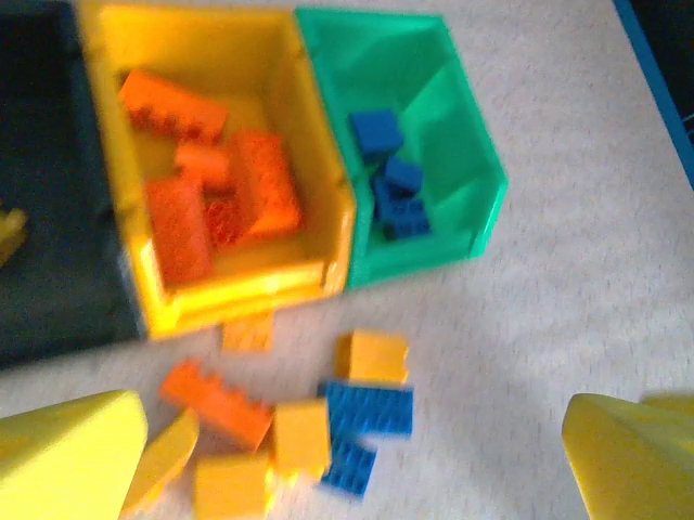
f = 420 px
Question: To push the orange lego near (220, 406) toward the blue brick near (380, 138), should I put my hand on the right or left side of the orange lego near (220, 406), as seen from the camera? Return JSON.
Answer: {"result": "left"}

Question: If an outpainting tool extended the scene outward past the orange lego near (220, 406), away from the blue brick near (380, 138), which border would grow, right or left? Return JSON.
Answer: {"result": "left"}

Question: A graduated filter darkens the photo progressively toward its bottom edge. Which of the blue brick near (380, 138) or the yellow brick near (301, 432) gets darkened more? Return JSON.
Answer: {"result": "the yellow brick"}

